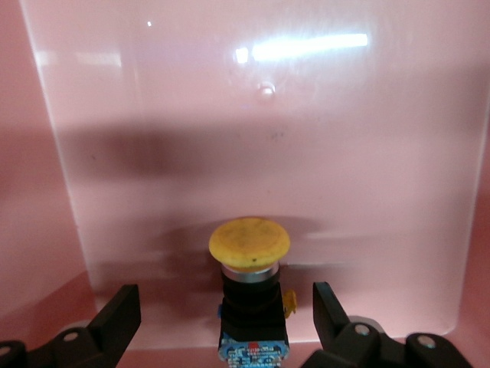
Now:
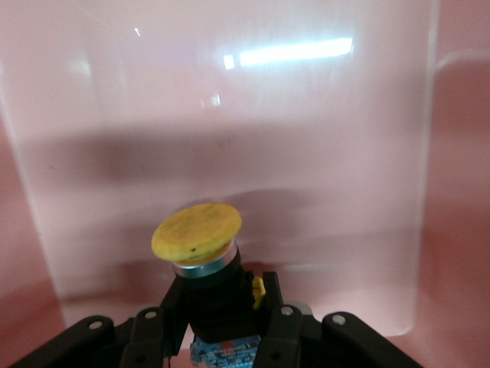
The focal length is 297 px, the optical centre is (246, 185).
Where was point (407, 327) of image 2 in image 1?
[450, 327]
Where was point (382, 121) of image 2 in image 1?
[441, 115]
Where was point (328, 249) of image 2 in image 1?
[374, 245]
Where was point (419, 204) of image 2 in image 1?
[473, 201]
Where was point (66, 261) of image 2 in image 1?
[103, 254]
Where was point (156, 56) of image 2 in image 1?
[210, 41]
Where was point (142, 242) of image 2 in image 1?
[184, 236]
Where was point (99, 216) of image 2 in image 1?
[141, 209]
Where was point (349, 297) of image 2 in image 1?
[392, 293]
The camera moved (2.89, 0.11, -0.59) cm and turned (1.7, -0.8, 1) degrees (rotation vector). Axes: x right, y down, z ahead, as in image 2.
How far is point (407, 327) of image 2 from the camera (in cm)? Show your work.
Match in image 1: (450, 327)
Lens distortion: small
With the camera's turn undone = (450, 327) rotated by (-1.7, 0.8, -1) degrees = (462, 336)
Parallax in x = 462 − 407 = 55 px
Pixels from centre = 462 − 246 = 216 px
Depth = (focal length × move right − pixels from centre × move ahead) ÷ parallax = (297 × 2.89 − 216 × (-0.59)) ÷ 55 = (858.33 − (-127.44)) ÷ 55 = 985.77 ÷ 55 = 17.9 cm
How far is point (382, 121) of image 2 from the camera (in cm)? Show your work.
Match in image 1: (441, 115)
Lens distortion: small
With the camera's turn undone = (441, 115) rotated by (-1.7, 0.8, -1) degrees = (444, 120)
Parallax in x = 444 − 382 = 62 px
Pixels from centre = 444 − 246 = 198 px
Depth = (focal length × move right − pixels from centre × move ahead) ÷ parallax = (297 × 2.89 − 198 × (-0.59)) ÷ 62 = (858.33 − (-116.82)) ÷ 62 = 975.15 ÷ 62 = 15.7 cm
